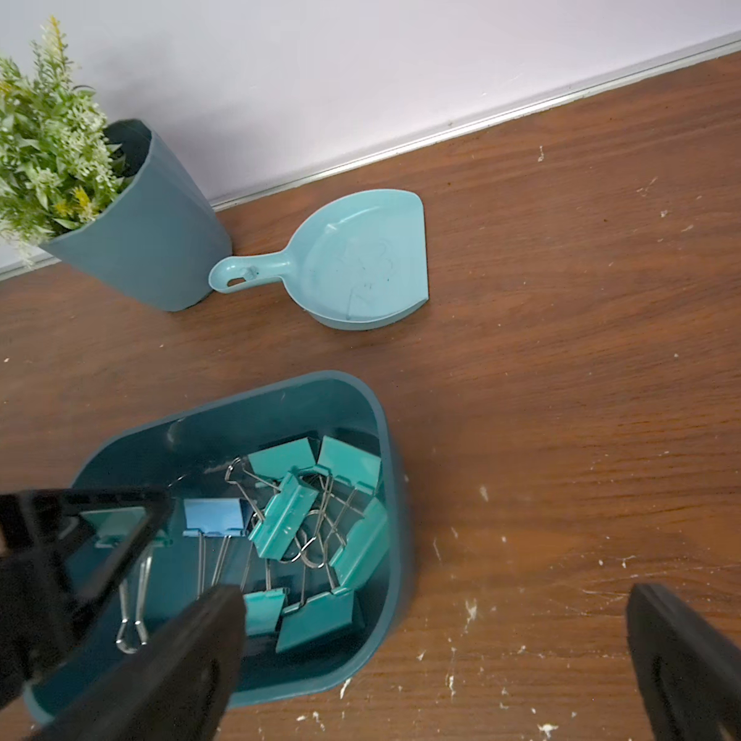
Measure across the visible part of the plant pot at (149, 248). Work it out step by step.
Real size ≈ 12.1 cm
Edges: (115, 288), (182, 166)
Apparent size = √((182 - 115)² + (288 - 166)²) = 139 px
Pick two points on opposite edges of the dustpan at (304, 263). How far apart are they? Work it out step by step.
Real size ≈ 21.0 cm
Edges: (211, 270), (425, 255)
Apparent size = √((425 - 211)² + (270 - 255)²) = 215 px
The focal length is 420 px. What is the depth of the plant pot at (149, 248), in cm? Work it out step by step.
Depth = focal length · real size / apparent size = 420 · 12.1 / 139 = 36.6 cm
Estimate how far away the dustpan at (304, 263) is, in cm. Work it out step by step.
Depth = focal length · real size / apparent size = 420 · 21.0 / 215 = 41.0 cm
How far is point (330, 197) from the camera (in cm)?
47.0
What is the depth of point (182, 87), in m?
0.420
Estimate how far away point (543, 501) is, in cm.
27.2
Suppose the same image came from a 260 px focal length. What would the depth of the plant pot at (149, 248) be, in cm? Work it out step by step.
Depth = focal length · real size / apparent size = 260 · 12.1 / 139 = 22.6 cm
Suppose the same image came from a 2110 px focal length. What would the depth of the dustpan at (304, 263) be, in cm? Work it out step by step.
Depth = focal length · real size / apparent size = 2110 · 21.0 / 215 = 206.1 cm
